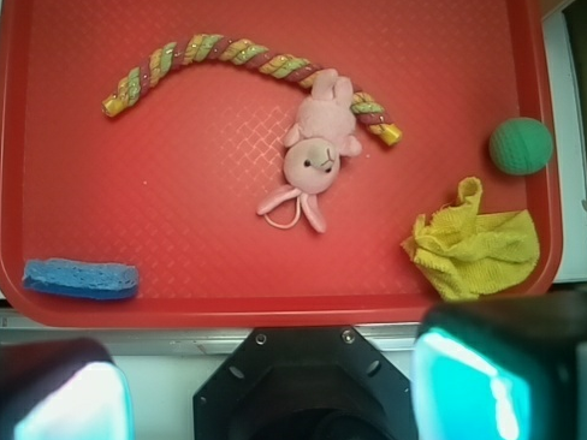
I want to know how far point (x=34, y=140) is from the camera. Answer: Close to 273 mm.
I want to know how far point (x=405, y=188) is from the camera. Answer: Close to 291 mm.
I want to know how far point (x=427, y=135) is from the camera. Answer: Close to 295 mm.
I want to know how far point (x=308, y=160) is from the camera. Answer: Close to 257 mm.
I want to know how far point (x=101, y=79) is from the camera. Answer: Close to 281 mm.
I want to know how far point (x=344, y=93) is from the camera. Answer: Close to 263 mm.
